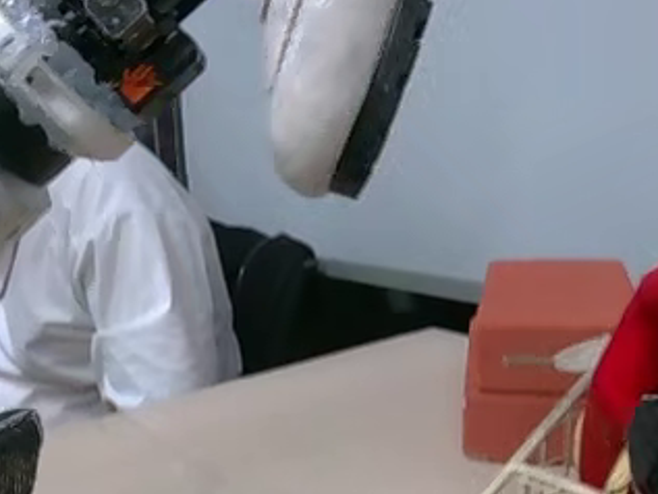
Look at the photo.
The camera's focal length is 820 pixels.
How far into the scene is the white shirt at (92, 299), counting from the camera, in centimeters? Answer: About 83.6 centimeters
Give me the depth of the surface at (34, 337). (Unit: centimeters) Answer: About 85.9 centimeters
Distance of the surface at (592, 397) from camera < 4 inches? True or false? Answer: False
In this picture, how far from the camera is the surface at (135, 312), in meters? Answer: About 0.831 meters
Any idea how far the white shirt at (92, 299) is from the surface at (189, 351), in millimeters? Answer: About 119 millimeters
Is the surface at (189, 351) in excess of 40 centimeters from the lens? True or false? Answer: True
